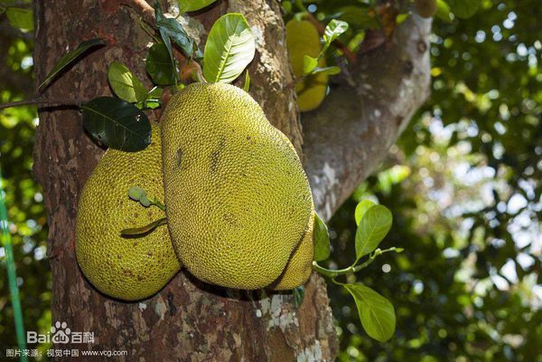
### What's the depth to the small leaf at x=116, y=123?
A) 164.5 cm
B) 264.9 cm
A

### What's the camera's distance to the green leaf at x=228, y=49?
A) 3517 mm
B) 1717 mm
B

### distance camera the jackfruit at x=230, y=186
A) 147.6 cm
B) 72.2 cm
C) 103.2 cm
A

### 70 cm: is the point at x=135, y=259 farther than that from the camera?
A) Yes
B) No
A

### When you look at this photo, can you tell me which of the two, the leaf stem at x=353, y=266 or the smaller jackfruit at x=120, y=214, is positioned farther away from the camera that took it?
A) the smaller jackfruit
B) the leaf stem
B

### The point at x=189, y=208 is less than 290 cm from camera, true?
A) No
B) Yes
B

